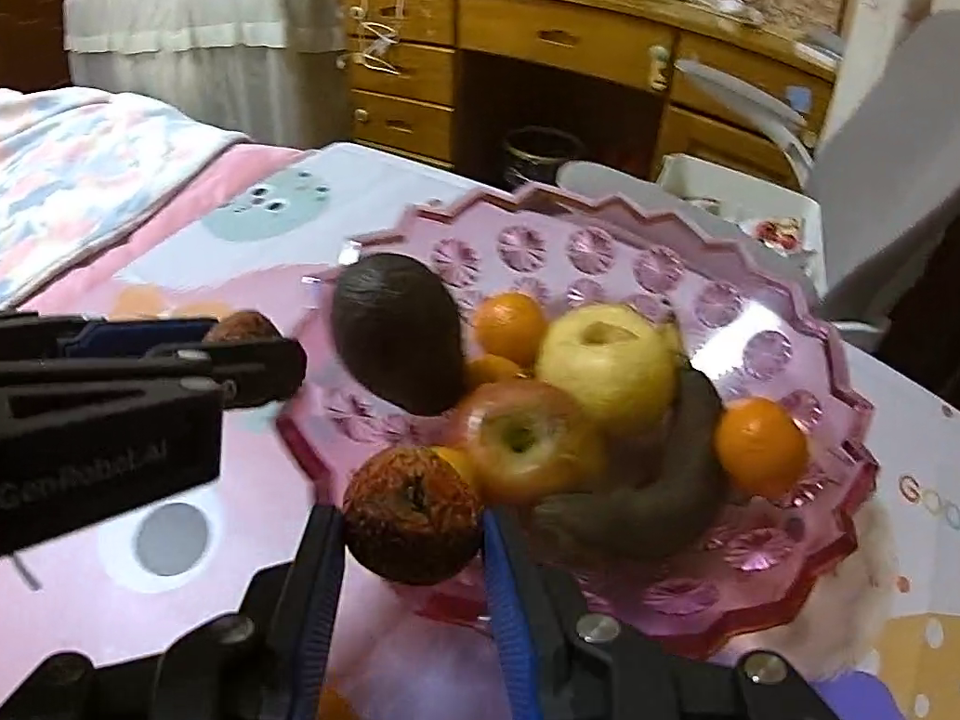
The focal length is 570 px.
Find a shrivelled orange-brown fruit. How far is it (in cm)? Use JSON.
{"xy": [413, 516], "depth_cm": 11.3}
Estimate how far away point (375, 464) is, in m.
0.122
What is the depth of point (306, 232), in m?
0.426
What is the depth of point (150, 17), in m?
1.473
